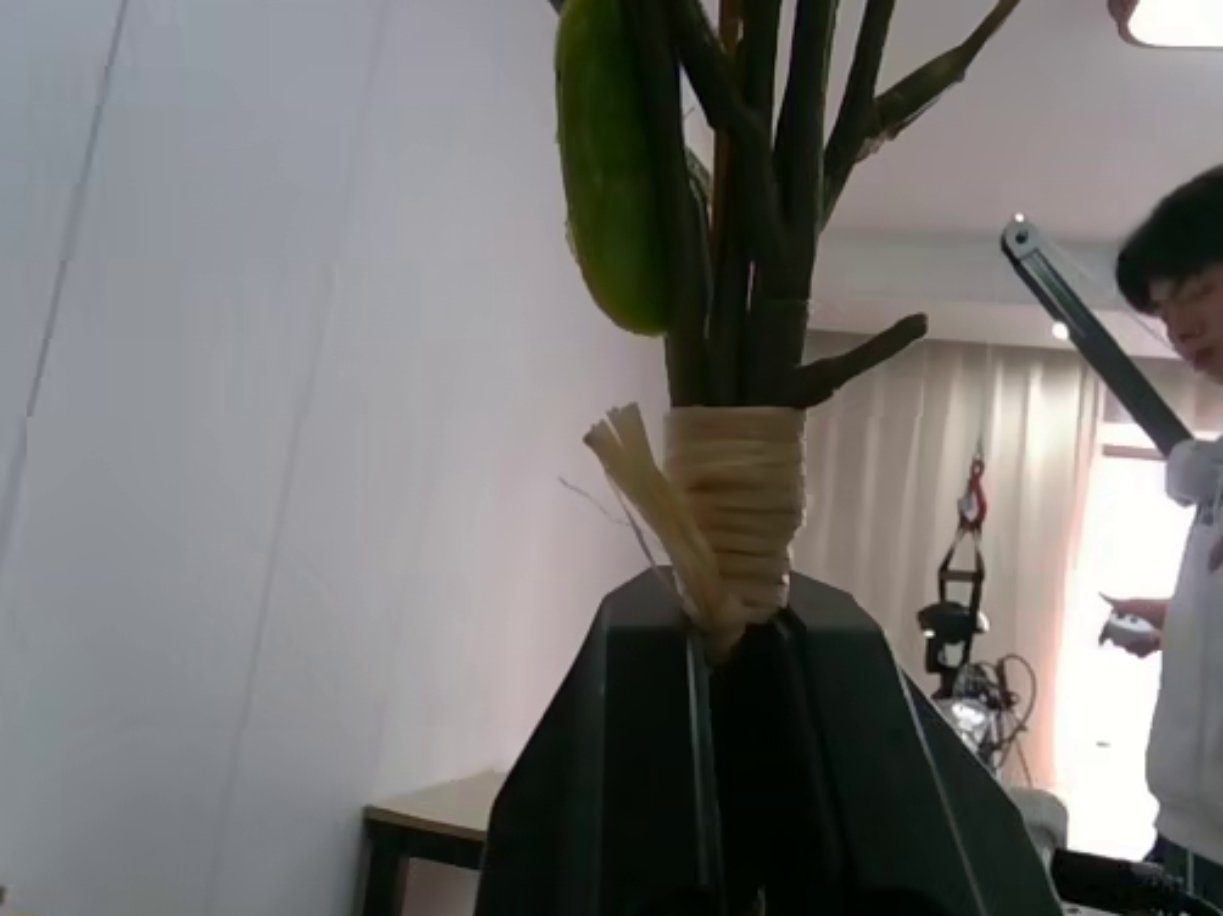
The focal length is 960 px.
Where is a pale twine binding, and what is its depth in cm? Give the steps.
Location: (724, 510)
Edge pixels: (659, 539), (802, 455)
Size in pixels = sqrt((802 - 659)**2 + (539 - 455)**2) = 166 px
True size ~ 1.5 cm
Depth = focal length * true size / size in pixels = 960 * 1.5 / 166 = 8.7 cm
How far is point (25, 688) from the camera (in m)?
0.76
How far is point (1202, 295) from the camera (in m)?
1.08
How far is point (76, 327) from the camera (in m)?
0.76
